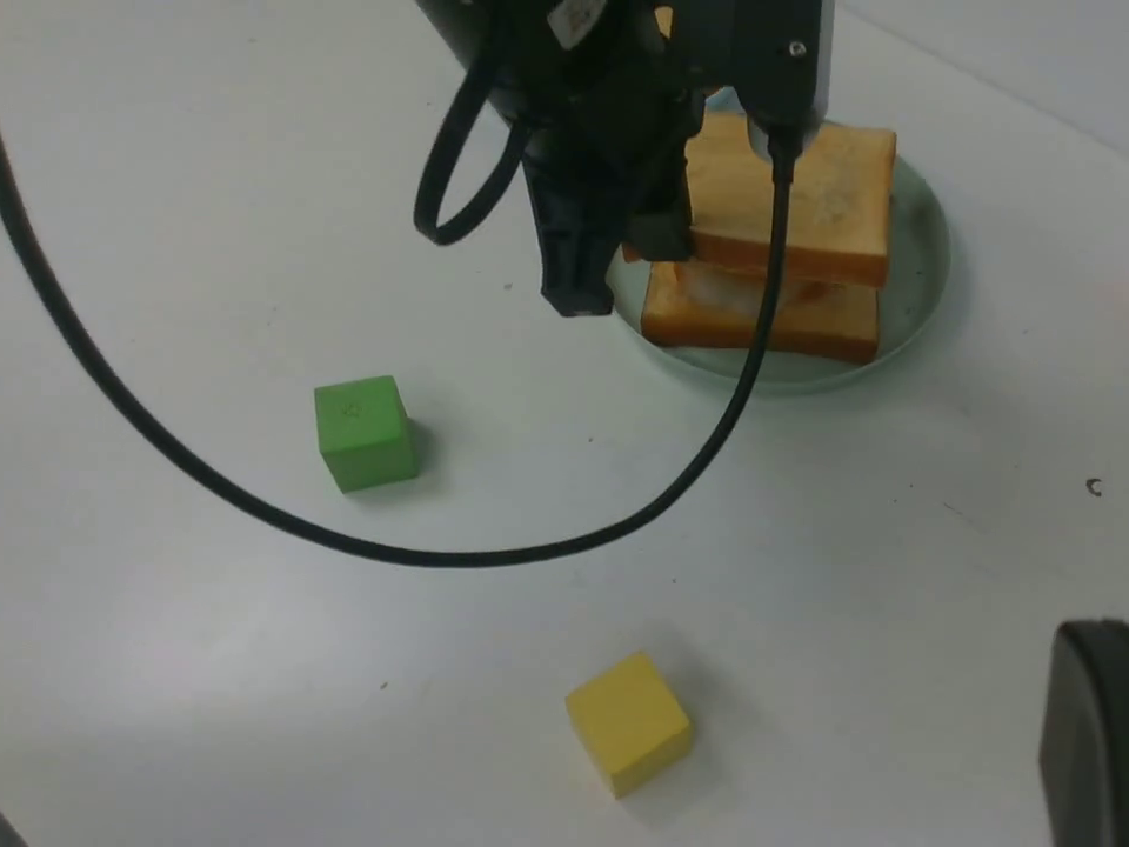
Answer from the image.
**Question:** What's the depth of the green cube located at (365, 433) in this frame? Roughly is fine. Tell me briefly.
**Answer:** Its depth is about 461 mm.

**Question:** gripper aperture needed for the green cube located at (365, 433)? Roughly is fine. Tell me briefly.
**Answer:** Something like 38 mm.

**Question:** Camera distance of the yellow cube located at (630, 725)? Roughly is fine. Tell me briefly.
**Answer:** Roughly 396 mm from the viewpoint.

**Question:** Do you know how wide the yellow cube located at (630, 725) is? Roughly is fine. Tell me briefly.
**Answer:** Approximately 37 mm.

